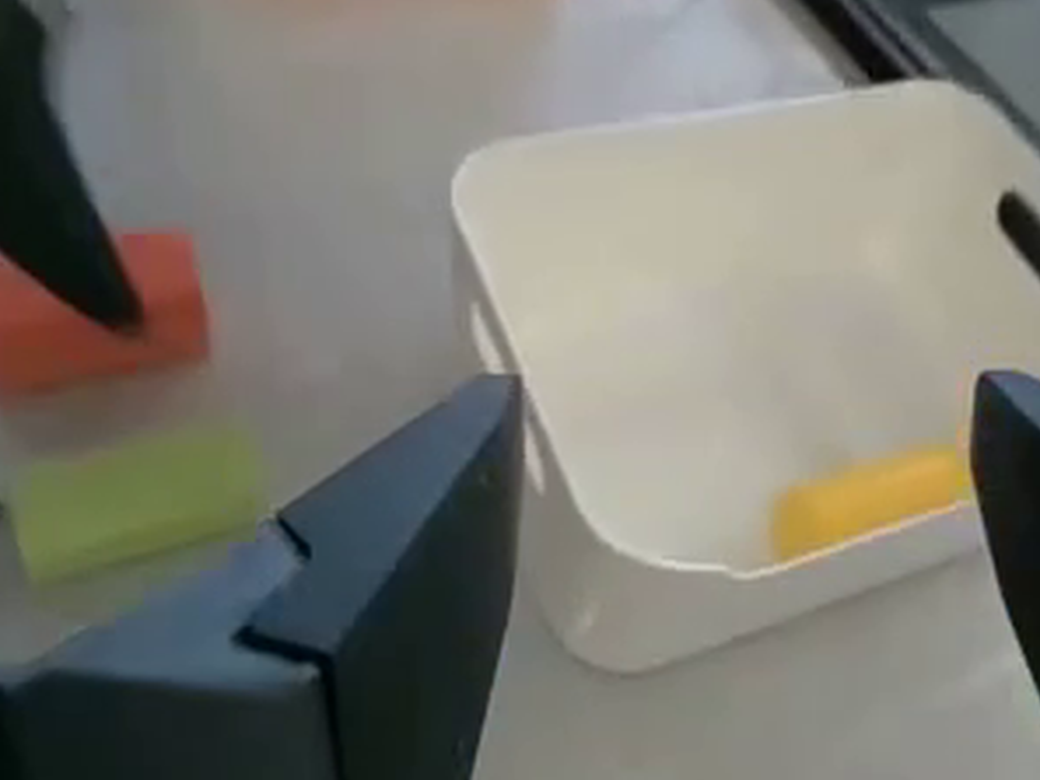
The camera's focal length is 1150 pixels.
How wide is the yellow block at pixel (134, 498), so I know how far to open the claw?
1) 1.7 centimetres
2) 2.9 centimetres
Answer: 2
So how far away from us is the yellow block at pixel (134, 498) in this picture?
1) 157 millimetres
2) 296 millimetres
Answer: 2
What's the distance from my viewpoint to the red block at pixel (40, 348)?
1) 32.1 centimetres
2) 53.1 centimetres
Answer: 1
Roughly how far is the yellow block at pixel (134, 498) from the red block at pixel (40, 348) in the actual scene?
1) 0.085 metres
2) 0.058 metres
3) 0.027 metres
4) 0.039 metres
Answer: 2
